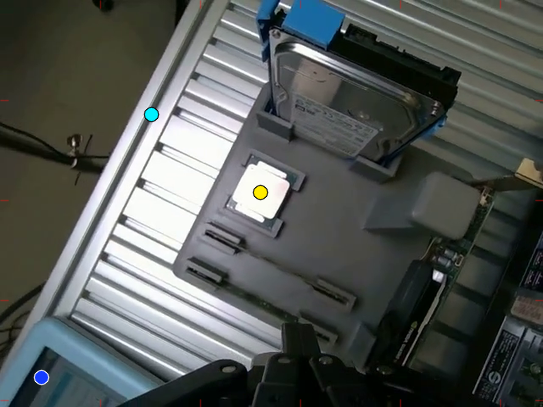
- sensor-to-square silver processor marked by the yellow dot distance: 12 inches.
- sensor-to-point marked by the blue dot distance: 11 inches.
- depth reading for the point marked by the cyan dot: 13 inches.
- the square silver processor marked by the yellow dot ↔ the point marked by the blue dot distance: 10 inches.
